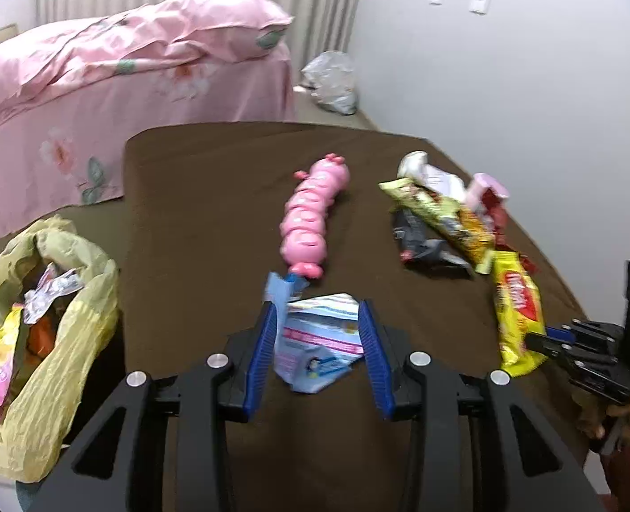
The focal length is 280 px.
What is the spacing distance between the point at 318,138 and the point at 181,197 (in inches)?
8.76

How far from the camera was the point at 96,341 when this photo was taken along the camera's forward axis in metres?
0.128

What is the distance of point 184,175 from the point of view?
0.249 metres

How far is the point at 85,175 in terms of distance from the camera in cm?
40.0

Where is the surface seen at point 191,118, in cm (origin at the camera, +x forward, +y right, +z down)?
(40.0, -21.7, -23.6)

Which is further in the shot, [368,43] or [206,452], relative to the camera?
[368,43]

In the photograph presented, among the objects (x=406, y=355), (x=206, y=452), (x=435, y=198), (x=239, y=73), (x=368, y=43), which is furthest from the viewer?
(x=368, y=43)

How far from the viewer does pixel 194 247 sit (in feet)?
0.640

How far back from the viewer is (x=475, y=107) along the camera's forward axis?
780 millimetres

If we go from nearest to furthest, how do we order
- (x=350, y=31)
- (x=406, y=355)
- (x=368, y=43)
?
(x=406, y=355) < (x=368, y=43) < (x=350, y=31)

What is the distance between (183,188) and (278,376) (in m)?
0.191

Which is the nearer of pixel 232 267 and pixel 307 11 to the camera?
pixel 232 267

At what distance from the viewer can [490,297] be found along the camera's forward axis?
0.237 metres

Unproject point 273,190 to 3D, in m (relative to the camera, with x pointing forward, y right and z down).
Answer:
(0.264, -0.042, -0.065)

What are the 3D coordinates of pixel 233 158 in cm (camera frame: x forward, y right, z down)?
(28.8, -9.2, -11.0)

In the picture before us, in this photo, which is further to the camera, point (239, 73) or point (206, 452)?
point (239, 73)

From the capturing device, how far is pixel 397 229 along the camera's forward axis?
0.837ft

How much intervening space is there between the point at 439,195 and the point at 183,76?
16.86 inches

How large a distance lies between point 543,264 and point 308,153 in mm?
391

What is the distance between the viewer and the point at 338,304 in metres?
0.187

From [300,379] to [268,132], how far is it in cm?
32.0

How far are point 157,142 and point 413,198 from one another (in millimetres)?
321

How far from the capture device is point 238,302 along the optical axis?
176 mm
